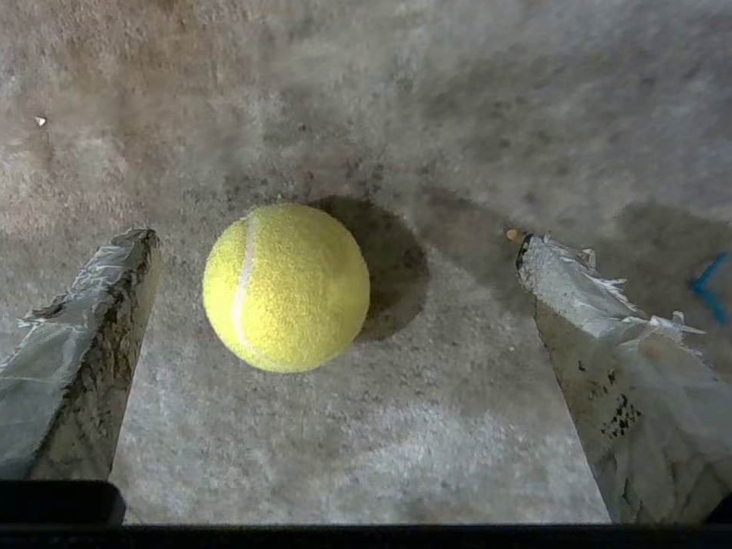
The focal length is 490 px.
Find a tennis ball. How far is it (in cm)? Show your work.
Position in the image: (286, 287)
Endpoints: (240, 219), (333, 358)
Size in pixels = √((333 - 240)² + (358 - 219)²) = 167 px
Physical size ≈ 6.2 cm
Distance from the camera = focal length · physical size / size in pixels = 490 · 6.2 / 167 = 18.2 cm
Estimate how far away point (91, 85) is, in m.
0.251
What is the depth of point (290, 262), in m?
0.169
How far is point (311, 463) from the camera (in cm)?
25.4
